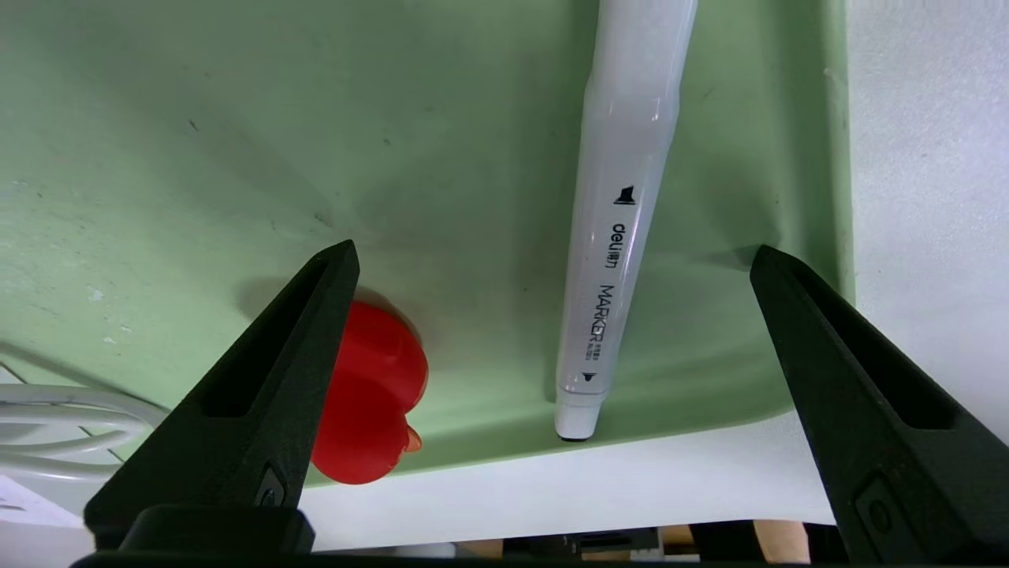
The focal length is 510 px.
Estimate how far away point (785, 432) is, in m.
0.183
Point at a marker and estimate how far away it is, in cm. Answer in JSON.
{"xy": [642, 34], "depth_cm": 7.3}
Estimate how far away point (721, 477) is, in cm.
21.7
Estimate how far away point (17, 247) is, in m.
0.139
